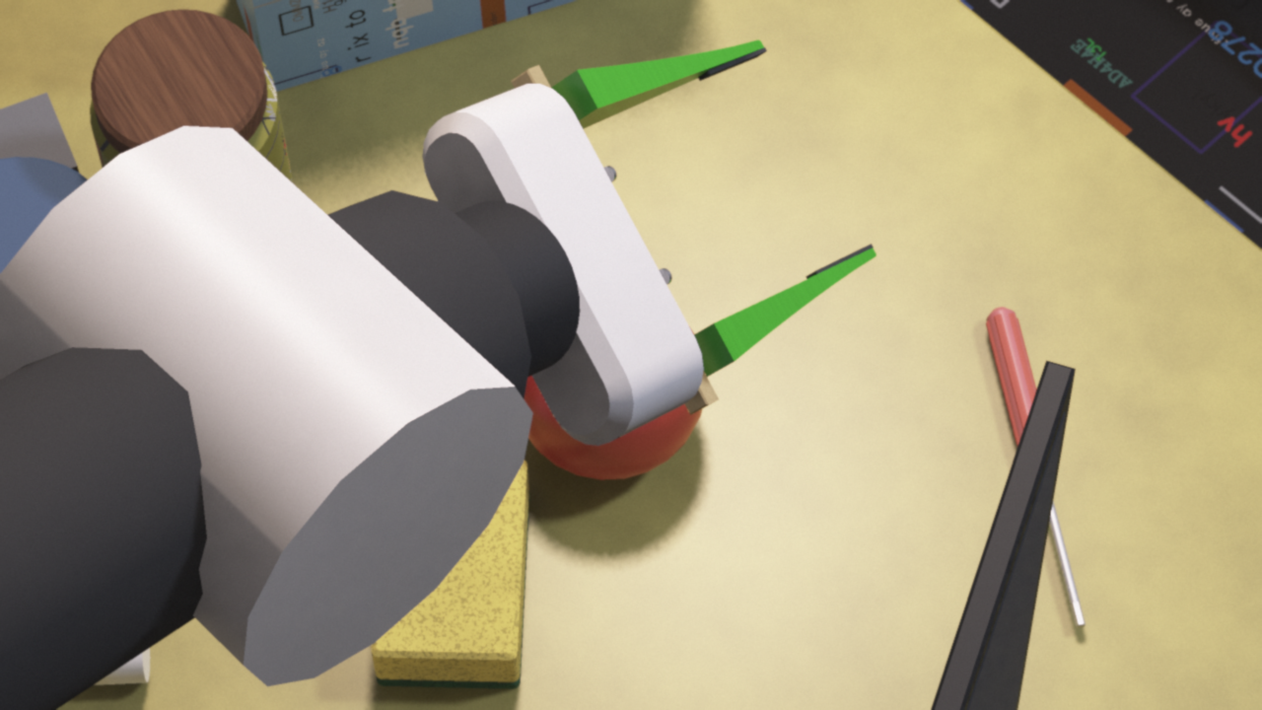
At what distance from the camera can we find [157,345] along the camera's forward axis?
0.999 m

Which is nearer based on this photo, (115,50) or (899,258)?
(115,50)

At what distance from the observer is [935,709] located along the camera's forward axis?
98.4 cm

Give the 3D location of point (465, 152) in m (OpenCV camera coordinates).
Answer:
(-0.047, -0.058, 1.122)

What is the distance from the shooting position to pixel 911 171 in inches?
65.07

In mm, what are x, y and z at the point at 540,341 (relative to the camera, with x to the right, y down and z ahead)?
(-25, -4, 1099)

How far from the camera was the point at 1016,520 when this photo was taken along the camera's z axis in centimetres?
100.9

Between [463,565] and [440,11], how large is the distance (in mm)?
263

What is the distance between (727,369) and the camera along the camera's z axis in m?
1.610

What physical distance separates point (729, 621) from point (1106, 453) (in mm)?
170

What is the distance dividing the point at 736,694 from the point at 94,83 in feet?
1.128

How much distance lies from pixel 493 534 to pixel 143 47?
0.764 feet

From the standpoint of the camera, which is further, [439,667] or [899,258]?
[899,258]

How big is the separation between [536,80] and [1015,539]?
9.24 inches

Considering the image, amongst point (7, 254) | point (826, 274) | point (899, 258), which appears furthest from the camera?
point (899, 258)

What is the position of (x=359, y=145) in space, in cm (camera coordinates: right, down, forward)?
(-11.5, -8.9, 166.4)

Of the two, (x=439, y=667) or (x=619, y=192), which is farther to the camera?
(x=619, y=192)

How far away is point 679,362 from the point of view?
1.133 meters

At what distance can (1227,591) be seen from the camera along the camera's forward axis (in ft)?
5.112

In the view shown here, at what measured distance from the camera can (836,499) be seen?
5.186ft

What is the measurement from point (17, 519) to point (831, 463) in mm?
666

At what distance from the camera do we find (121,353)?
1000 mm

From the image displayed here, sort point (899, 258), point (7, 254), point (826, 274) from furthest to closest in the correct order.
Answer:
1. point (899, 258)
2. point (7, 254)
3. point (826, 274)
